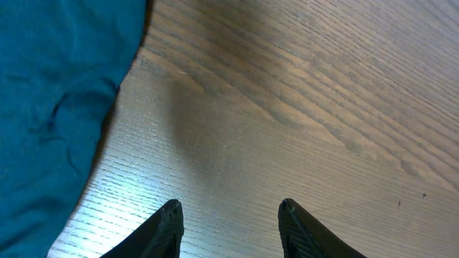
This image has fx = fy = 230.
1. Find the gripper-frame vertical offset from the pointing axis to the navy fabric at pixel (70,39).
up: 5.7 centimeters
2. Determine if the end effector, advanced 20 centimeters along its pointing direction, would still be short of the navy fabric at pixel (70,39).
no
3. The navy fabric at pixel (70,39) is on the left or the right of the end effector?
left
